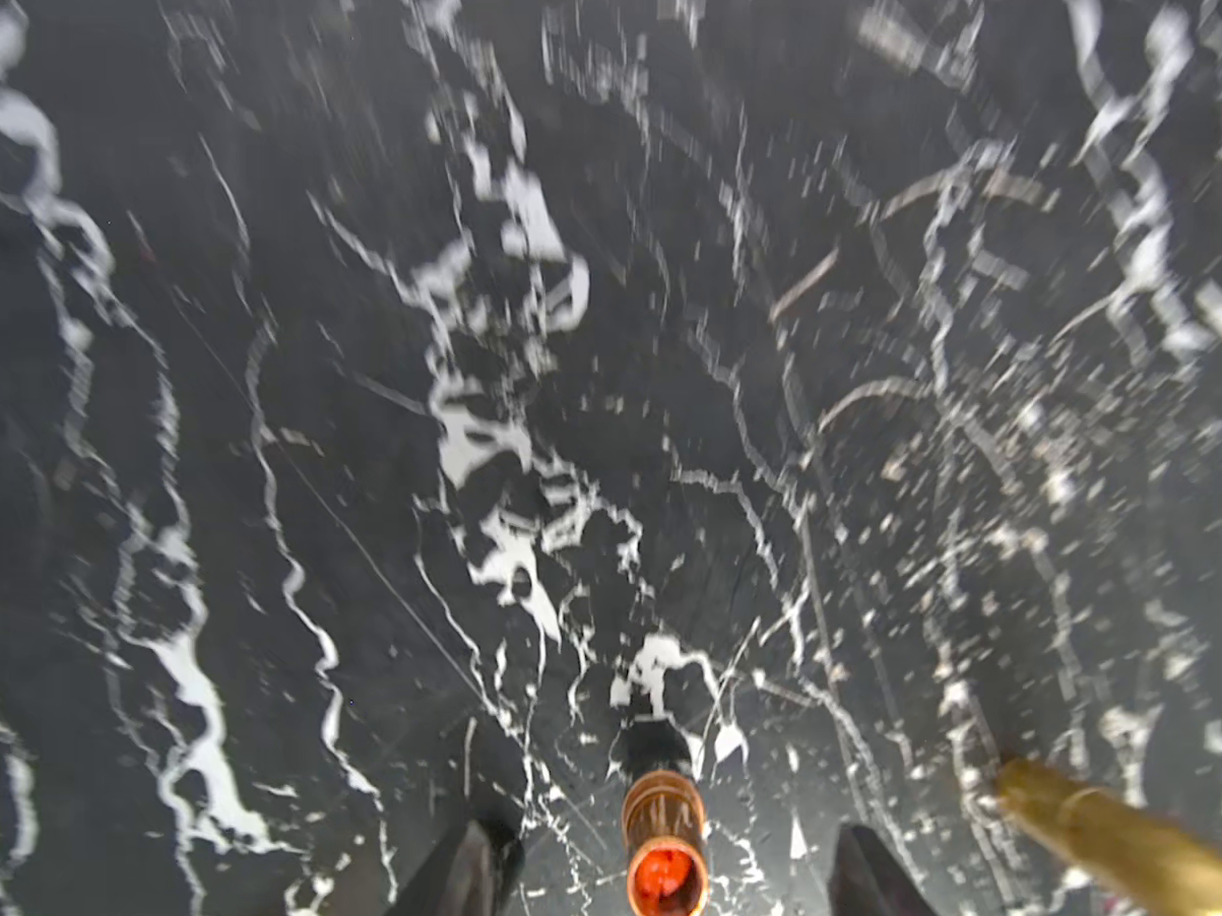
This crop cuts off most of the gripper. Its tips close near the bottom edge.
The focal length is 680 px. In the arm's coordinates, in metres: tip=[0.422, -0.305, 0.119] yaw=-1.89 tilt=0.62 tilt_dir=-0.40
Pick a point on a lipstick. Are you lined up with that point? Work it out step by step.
Lipstick: at (663, 860)
Where the gripper would land if it went straight down: (650, 724)
Offset right in the image ~ 0.001 m
Offset up in the image ~ -0.013 m
Image right, in the arm's axes = (cos(yaw), sin(yaw)) = (cos(-1.89), sin(-1.89)) = (-0.314, -0.949)
Image up, in the arm's axes = (-sin(yaw), cos(yaw)) = (0.949, -0.314)
Move = offset right * image right + offset up * image up = 0.001 * (-0.314, -0.949) + (-0.013) * (0.949, -0.314) = (-0.013, 0.003) m
Target = tip + move = (0.422, -0.305) + (-0.013, 0.003) = (0.409, -0.302) m
Distance to move = sqrt((-0.013)**2 + 0.003**2) = 0.013 m
Lined up (within 0.02 m)? 0.013 < 0.02, so yes
